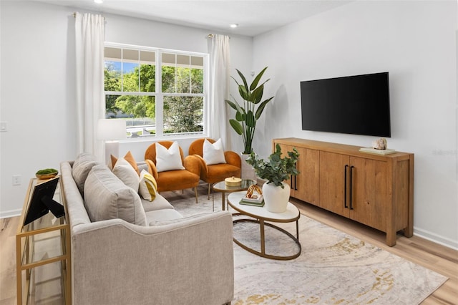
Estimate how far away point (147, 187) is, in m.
2.838
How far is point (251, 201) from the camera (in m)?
2.830
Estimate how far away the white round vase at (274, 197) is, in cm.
261.5
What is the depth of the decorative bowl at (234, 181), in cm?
330.4
